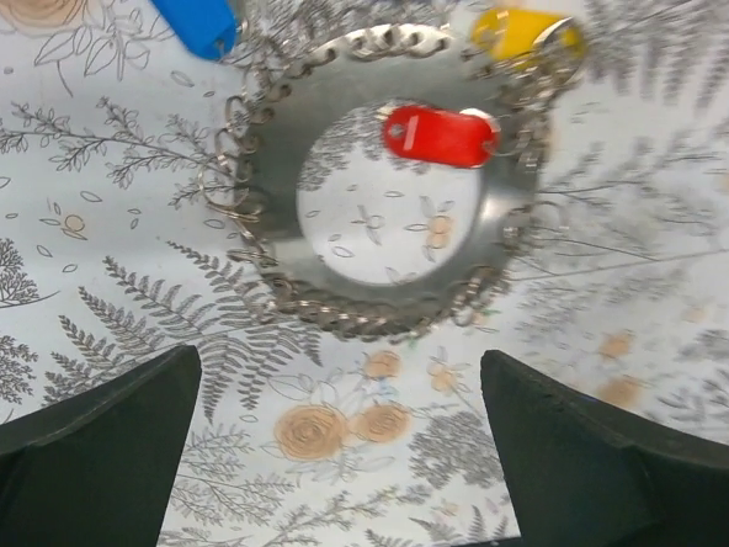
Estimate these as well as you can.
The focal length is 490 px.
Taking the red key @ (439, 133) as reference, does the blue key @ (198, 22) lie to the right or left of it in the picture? left
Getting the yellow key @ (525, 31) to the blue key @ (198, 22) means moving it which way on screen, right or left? left
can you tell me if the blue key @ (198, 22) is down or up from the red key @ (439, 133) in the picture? up
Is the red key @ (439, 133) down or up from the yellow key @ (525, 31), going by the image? down
